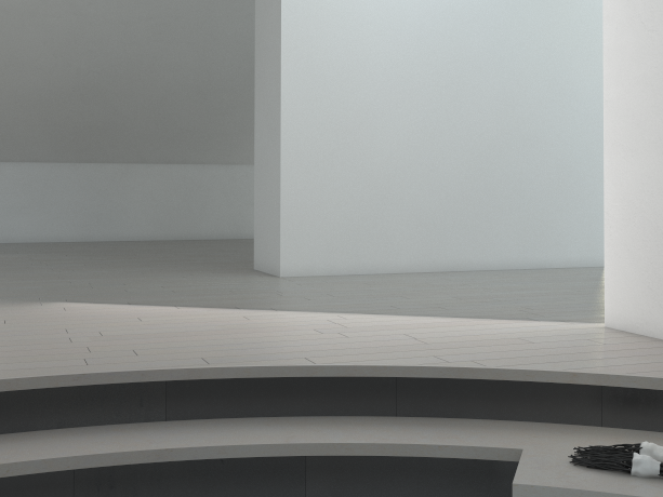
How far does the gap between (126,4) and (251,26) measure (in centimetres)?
130

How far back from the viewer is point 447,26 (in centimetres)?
698

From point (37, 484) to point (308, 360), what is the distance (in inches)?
39.6

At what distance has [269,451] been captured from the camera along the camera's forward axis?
300 centimetres

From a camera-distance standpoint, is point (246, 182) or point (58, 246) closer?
point (58, 246)

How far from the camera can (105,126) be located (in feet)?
35.0

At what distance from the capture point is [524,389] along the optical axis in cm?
325

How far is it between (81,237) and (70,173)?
0.74 m

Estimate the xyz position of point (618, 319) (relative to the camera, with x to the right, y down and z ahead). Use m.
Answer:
(1.24, 0.30, 4.14)

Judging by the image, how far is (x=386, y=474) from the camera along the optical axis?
9.83 ft

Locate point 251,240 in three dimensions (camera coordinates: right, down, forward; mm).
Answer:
(-949, -103, 11468)

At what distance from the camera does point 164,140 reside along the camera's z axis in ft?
36.3

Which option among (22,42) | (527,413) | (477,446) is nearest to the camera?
(477,446)

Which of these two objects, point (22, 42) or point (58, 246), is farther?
point (58, 246)

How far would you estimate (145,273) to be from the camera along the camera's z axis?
6.93 m

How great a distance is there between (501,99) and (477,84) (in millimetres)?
229

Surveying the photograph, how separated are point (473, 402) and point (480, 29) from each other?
4.40 m

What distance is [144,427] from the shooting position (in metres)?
3.21

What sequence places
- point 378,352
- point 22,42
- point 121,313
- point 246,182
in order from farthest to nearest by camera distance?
point 246,182 → point 22,42 → point 121,313 → point 378,352

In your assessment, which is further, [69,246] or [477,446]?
[69,246]

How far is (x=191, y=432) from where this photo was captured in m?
3.14

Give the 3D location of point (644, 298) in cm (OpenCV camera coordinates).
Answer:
(130, 21, 397)

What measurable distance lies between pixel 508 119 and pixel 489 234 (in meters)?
0.89
